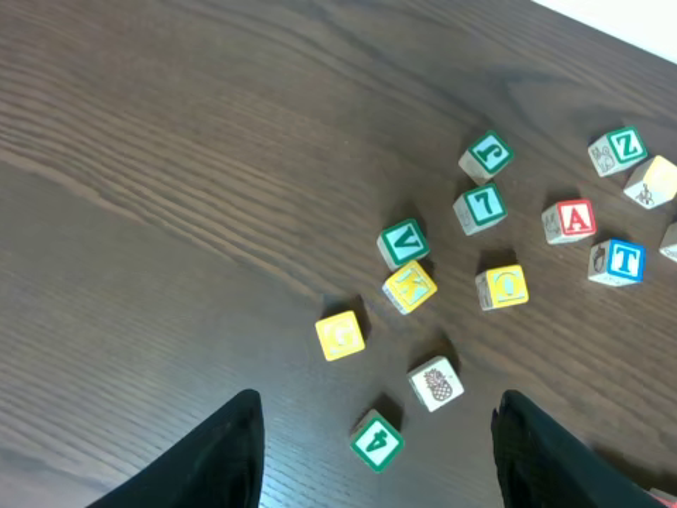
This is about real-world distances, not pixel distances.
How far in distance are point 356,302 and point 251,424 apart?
11.42 inches

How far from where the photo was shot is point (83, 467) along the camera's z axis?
1.156 feet

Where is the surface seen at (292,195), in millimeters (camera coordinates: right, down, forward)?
(-38, -50, 393)

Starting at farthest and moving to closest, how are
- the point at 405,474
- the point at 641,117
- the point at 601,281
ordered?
1. the point at 641,117
2. the point at 601,281
3. the point at 405,474

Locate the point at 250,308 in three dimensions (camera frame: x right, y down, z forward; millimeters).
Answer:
(-70, 43, 375)

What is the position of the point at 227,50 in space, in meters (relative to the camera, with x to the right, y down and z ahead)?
(-0.099, -0.184, 0.421)

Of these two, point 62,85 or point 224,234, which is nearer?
point 224,234

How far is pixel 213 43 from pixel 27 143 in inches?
6.99

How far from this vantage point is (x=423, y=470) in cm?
35.0

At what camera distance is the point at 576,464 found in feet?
0.202

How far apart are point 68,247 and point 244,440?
363 mm

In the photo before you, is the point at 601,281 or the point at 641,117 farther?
the point at 641,117

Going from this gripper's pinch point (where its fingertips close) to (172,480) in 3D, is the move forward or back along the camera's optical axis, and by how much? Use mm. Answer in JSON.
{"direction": "back", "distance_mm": 33}

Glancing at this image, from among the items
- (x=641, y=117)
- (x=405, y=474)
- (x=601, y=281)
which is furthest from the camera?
(x=641, y=117)

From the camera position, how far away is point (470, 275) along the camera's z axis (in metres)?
0.380

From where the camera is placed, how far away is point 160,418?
359mm

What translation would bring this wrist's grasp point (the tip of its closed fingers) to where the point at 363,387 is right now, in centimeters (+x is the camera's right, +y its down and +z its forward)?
(1.3, 7.2, 26.8)

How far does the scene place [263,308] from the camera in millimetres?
375

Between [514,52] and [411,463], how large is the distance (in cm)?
37.7

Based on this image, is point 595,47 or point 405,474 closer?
point 405,474

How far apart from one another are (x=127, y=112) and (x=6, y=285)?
169mm

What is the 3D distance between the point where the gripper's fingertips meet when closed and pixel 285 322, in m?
0.282

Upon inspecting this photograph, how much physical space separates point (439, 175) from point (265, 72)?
18.1 centimetres

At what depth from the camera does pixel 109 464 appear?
35.3cm

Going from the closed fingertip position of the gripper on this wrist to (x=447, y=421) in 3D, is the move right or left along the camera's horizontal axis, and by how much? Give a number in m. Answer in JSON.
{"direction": "right", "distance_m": 0.080}

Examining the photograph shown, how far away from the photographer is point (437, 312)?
37.4cm

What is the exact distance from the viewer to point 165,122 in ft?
1.332
